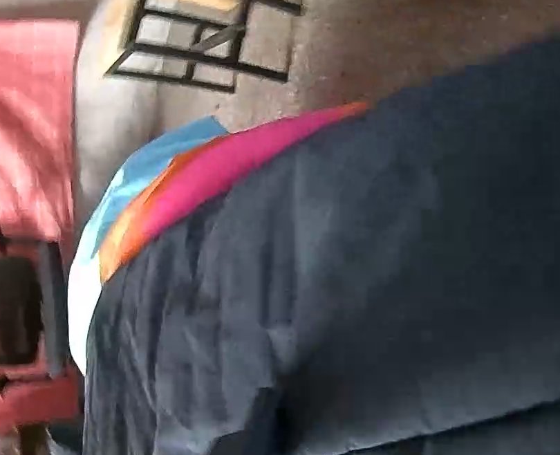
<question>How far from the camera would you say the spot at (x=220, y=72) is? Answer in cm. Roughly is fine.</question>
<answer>131 cm</answer>
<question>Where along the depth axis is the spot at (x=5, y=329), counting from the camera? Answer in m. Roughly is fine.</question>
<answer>1.45 m</answer>
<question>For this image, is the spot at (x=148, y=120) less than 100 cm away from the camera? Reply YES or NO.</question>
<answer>NO</answer>
